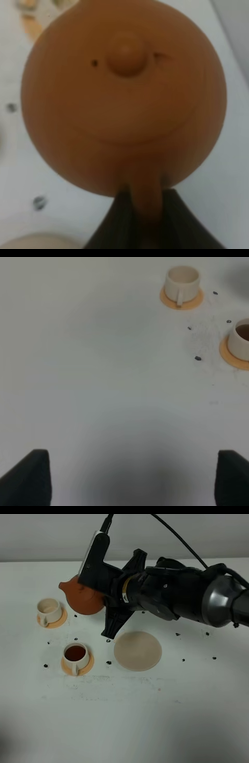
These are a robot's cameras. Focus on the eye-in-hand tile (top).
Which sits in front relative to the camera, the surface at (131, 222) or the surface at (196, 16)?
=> The surface at (131, 222) is nearer the lens.
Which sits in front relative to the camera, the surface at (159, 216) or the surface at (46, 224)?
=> The surface at (159, 216) is nearer the lens.
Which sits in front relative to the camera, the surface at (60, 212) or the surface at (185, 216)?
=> The surface at (185, 216) is nearer the lens.
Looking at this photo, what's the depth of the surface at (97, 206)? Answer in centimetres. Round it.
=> Close to 26 centimeters.
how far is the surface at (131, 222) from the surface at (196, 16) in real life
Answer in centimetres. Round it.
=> Roughly 33 centimeters.
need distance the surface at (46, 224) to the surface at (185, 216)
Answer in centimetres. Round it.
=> It comes to 18 centimeters.
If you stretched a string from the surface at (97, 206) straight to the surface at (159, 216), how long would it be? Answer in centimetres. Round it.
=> It comes to 17 centimeters.
